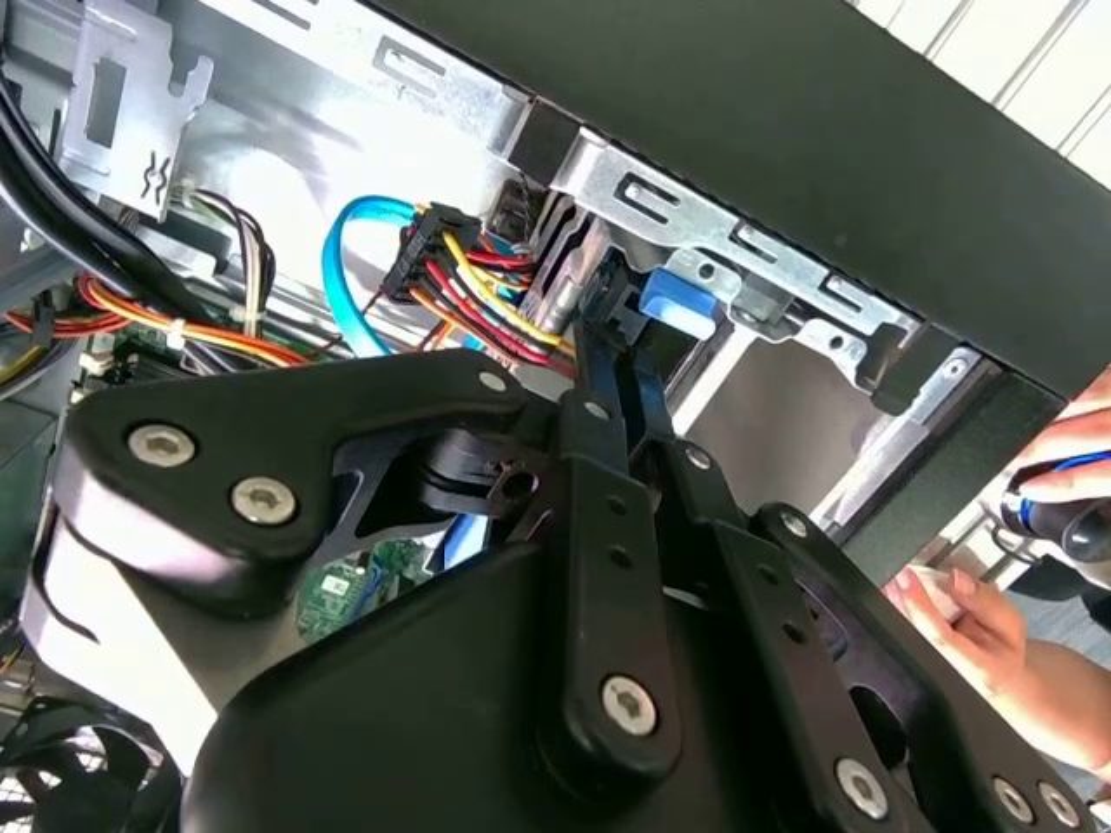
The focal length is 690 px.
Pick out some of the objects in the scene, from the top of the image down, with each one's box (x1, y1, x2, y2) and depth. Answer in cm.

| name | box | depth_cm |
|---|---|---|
| metal bracket | [61, 0, 214, 220] | 21.6 |
| metal bracket | [203, 0, 528, 156] | 11.0 |
| black cable bundle | [0, 78, 248, 371] | 16.6 |
| metal bracket | [552, 128, 920, 392] | 14.9 |
| black cable connector | [380, 203, 483, 304] | 15.5 |
| metal bracket | [521, 212, 611, 333] | 17.1 |
| blue plastic latch | [639, 267, 717, 340] | 14.4 |
| red and yellow cable | [78, 276, 311, 368] | 20.8 |
| black cable connector | [30, 292, 56, 349] | 24.9 |
| red and yellow cable | [5, 311, 130, 338] | 25.8 |
| metal bracket | [811, 347, 983, 531] | 15.7 |
| green circuit board | [297, 540, 429, 644] | 38.1 |
| black cooling fan | [0, 698, 181, 833] | 32.9 |

